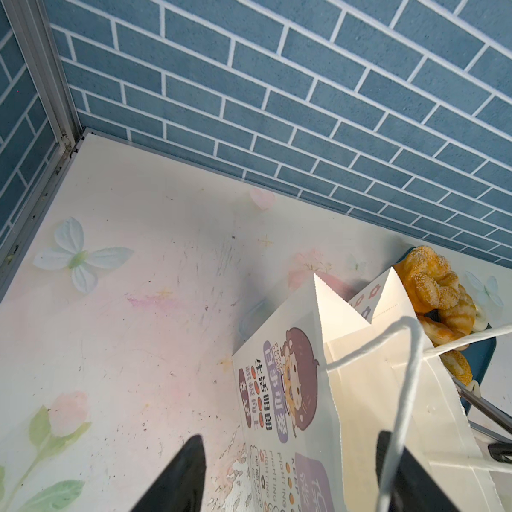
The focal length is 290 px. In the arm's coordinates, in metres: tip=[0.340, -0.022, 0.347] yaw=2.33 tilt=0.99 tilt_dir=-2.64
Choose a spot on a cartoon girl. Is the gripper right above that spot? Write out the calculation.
Cartoon girl: at (302, 397)
Going straight down, the gripper lands at: (192, 441)
Gap right in the image ≈ 0.049 m
Gap up in the image ≈ 0.025 m
Image right, in the arm's axes = (cos(yaw), sin(yaw)) = (cos(2.33), sin(2.33)) = (-0.688, 0.725)
Image up, in the arm's axes = (-sin(yaw), cos(yaw)) = (-0.725, -0.688)
Move = gap right · image right + gap up · image up = 0.049 · (-0.688, 0.725) + 0.025 · (-0.725, -0.688) = (-0.052, 0.018) m
Target = tip + move = (0.340, -0.022) + (-0.052, 0.018) = (0.288, -0.004) m
Length of the move = √((-0.052)² + 0.018²) = 0.055 m
Lined up (within 0.02 m)? 0.055 ≥ 0.02, so no
